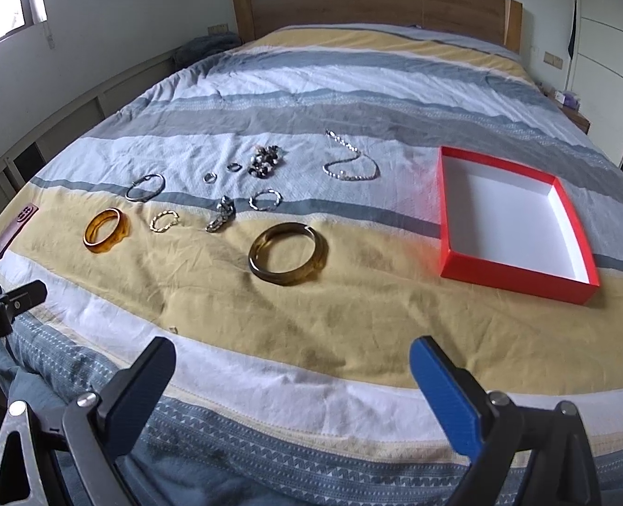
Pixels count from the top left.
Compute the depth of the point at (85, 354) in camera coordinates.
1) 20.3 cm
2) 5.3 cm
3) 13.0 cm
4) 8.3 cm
1) 20.3 cm
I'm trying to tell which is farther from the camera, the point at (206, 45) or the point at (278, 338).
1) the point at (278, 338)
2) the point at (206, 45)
2) the point at (206, 45)
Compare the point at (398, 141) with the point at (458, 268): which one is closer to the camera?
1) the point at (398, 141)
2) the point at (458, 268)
2) the point at (458, 268)
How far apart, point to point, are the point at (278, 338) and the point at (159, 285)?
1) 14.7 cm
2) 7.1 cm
1) 14.7 cm
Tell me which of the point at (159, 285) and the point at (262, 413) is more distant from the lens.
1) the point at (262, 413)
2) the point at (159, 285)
2) the point at (159, 285)
